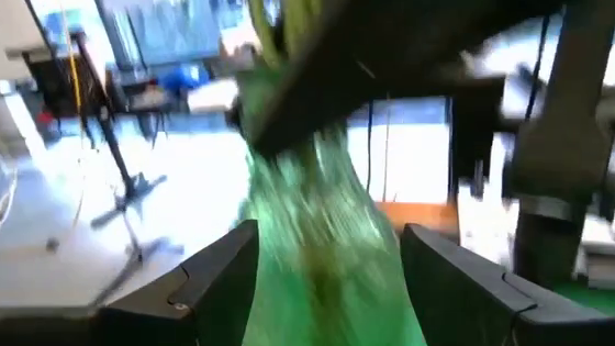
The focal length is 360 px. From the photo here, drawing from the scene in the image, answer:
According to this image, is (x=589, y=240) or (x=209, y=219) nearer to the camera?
(x=589, y=240)

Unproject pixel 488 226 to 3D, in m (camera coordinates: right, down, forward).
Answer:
(0.216, 0.064, 0.425)

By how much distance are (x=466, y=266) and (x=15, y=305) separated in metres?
2.328

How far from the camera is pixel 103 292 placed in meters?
1.726

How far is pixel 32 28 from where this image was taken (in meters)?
3.026

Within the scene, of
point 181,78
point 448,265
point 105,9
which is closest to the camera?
point 448,265

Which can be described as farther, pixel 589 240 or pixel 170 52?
pixel 170 52

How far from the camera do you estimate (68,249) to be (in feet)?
6.997

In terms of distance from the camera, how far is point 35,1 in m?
3.201

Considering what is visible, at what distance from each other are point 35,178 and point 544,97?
13.543 feet

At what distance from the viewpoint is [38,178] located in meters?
3.319

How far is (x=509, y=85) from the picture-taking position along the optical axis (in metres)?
0.629

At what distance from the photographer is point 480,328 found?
6.8 centimetres

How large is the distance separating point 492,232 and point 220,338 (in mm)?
418

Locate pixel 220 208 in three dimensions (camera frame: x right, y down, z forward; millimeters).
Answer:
(-575, 231, 2325)

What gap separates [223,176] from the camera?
9.097 feet

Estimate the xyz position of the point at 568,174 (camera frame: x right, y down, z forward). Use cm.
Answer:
(22.3, 0.1, 30.5)

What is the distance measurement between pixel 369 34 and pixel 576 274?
0.384 meters

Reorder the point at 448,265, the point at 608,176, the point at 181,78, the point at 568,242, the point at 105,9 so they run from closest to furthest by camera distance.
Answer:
the point at 448,265 < the point at 608,176 < the point at 568,242 < the point at 181,78 < the point at 105,9

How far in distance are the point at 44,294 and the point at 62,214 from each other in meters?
0.984

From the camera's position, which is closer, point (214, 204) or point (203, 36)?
point (214, 204)

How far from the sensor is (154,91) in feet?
6.941
